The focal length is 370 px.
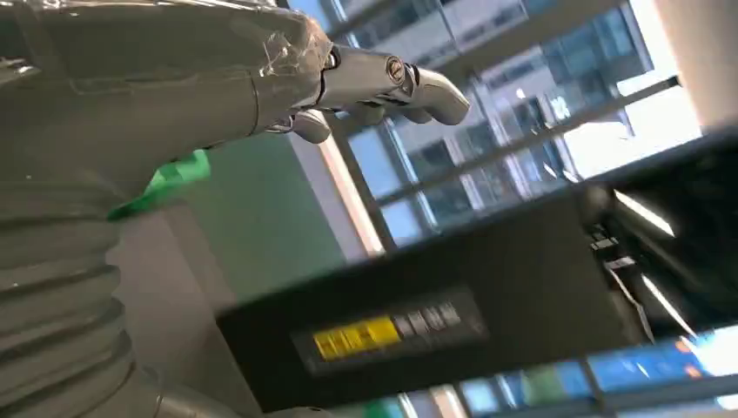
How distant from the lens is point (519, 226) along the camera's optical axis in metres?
0.31

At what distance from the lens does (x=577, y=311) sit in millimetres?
306

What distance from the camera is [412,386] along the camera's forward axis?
0.37 meters

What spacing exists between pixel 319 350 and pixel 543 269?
0.790 feet

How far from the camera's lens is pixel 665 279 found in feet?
0.94

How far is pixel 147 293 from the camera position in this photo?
1.218 ft

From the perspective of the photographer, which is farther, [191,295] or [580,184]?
[191,295]

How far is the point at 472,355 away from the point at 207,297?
1.000 ft

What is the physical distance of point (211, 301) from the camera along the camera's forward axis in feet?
1.45

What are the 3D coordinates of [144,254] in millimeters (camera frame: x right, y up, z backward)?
(-239, -46, -384)

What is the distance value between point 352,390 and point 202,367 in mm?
163

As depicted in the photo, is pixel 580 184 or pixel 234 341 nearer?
pixel 580 184

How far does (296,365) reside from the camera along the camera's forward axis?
0.41 metres

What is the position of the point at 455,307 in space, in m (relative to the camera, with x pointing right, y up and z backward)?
(0.073, -0.088, -0.339)

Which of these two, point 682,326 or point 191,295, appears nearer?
point 682,326

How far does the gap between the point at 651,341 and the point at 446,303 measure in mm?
165

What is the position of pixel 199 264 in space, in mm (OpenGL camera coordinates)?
(-211, -64, -444)

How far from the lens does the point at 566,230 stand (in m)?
0.29

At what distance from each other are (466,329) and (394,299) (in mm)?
71

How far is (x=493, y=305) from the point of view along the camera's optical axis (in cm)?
32.8

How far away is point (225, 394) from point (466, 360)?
0.27 metres
